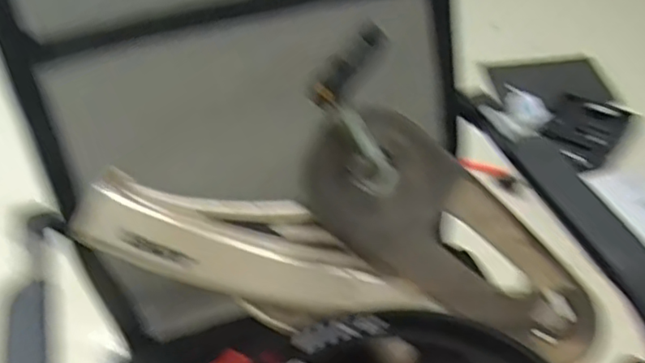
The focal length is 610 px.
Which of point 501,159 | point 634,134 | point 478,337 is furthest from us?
point 634,134

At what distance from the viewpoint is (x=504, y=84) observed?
174.2 centimetres

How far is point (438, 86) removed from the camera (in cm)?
68.1

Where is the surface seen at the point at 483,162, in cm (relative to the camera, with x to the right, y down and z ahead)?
(18.7, -2.2, 70.9)

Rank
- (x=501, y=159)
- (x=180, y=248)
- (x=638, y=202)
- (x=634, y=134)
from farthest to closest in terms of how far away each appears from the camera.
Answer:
(x=634, y=134)
(x=638, y=202)
(x=501, y=159)
(x=180, y=248)

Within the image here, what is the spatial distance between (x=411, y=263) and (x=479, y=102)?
227mm

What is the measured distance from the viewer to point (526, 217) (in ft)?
2.02

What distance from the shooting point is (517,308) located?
59.8 centimetres

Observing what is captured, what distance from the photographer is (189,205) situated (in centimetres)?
60.8

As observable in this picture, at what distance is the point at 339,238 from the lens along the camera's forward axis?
1.993 feet

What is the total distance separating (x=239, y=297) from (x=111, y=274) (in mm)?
170

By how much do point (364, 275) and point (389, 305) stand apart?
0.04 meters

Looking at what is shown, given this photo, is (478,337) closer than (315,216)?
Yes

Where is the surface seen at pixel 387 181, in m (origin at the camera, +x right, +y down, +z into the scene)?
(0.065, 0.000, 0.608)

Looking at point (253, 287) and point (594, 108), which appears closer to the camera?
point (253, 287)

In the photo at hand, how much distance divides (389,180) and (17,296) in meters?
0.35

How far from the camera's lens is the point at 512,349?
0.53 metres

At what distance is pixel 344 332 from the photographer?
533 mm

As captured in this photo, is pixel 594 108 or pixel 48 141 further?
pixel 594 108

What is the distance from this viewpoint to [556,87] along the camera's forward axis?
5.430ft

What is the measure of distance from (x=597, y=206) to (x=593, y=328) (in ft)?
0.46

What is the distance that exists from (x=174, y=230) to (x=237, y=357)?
17.5 cm

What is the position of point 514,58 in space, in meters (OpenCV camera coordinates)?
(0.644, -0.413, 2.037)
